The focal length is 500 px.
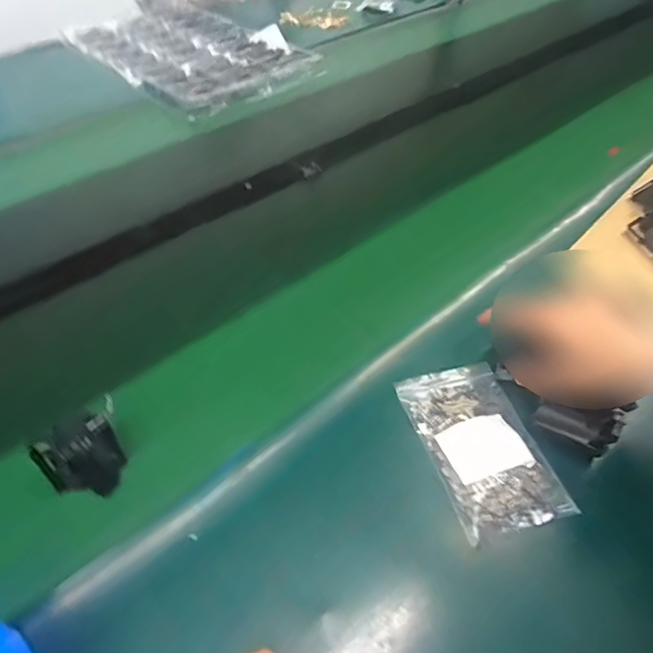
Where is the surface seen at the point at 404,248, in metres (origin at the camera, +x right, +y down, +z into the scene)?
(0.170, -0.170, 1.108)

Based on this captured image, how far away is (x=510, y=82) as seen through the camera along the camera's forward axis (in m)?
0.942

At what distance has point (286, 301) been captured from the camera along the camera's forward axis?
1.956ft

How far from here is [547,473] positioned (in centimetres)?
42.4

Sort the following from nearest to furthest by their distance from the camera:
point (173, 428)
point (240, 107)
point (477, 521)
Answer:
point (477, 521), point (173, 428), point (240, 107)

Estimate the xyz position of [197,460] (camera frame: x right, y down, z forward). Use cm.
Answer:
(-13.6, 14.2, 53.3)

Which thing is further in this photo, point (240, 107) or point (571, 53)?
point (571, 53)

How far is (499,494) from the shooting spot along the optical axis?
1.331 ft

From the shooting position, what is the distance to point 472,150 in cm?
99.4

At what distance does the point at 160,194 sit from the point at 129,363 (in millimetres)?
678

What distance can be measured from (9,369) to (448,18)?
123.3cm

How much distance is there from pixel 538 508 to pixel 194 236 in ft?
1.418

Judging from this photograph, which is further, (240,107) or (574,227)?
(240,107)

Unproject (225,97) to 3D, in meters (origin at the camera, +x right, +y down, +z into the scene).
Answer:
(-0.167, -0.380, 0.836)

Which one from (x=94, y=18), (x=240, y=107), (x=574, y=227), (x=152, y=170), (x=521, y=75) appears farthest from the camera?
(x=94, y=18)

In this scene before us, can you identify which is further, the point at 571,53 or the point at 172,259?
the point at 571,53

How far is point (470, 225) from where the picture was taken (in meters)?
1.071

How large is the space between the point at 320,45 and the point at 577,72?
51.6 centimetres

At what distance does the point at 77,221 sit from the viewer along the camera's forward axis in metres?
1.008

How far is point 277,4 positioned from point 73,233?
0.831 metres

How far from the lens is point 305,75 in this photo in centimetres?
90.5

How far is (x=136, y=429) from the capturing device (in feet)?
1.666

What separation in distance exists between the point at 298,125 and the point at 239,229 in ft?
1.999
